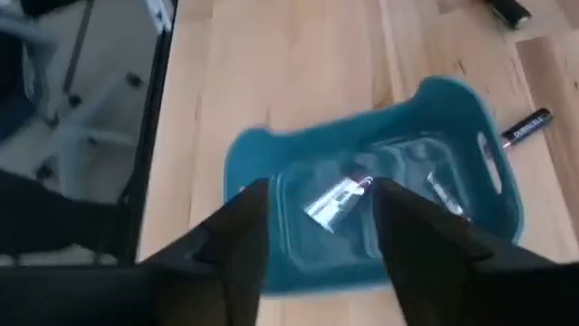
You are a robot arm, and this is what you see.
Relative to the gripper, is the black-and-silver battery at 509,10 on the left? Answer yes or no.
No.
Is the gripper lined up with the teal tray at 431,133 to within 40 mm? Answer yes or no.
No.
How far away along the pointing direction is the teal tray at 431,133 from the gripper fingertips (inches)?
The gripper's remaining advance to be level with the teal tray at 431,133 is 4.7 in.
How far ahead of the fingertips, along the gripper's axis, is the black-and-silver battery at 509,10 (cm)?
Moving straight along its axis, the tool tip reaches the level of the black-and-silver battery at 509,10 after 16.5 cm.
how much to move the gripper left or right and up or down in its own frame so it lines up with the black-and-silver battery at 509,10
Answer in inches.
The alignment correction needed for the black-and-silver battery at 509,10 in the gripper's frame is 5.6 in right and 2.1 in up.
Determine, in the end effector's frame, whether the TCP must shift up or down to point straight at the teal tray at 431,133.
In the gripper's own frame, the vertical direction toward the teal tray at 431,133 is down.
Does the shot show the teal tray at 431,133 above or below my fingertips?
The teal tray at 431,133 appears above the fingertips in the shot.
